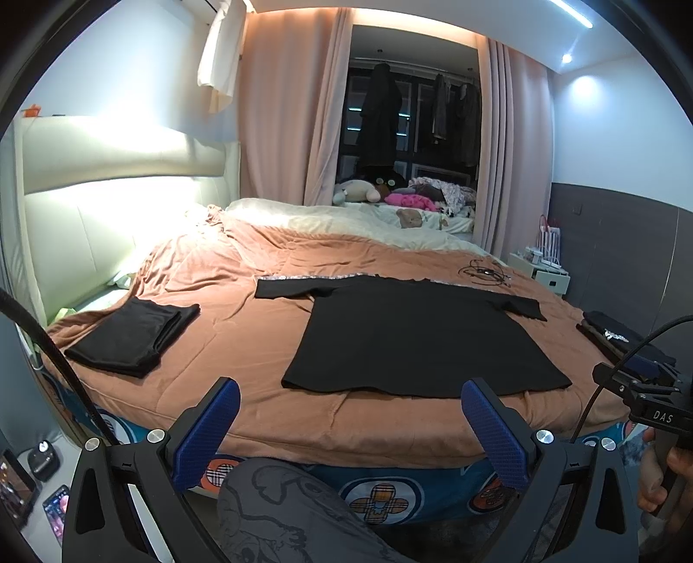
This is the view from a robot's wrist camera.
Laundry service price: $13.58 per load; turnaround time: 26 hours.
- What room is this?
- A bedroom
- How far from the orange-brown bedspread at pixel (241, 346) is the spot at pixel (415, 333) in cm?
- 36.2 centimetres
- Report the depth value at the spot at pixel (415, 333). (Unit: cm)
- 56.4 centimetres
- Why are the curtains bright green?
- The curtains aren't green; they are a pale pink.
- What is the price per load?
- $13.58
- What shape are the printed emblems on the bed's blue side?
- The emblems on the blue side are round.
